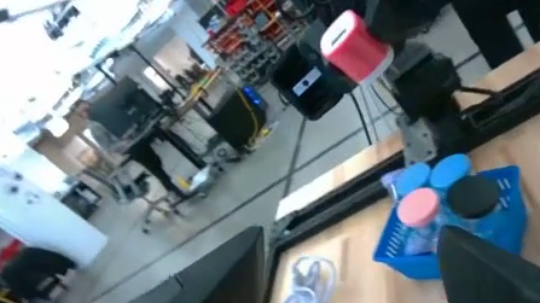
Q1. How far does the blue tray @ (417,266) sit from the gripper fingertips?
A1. Approximately 33.4 cm.

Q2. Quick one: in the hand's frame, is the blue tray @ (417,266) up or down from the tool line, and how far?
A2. Down: 18.2 cm.

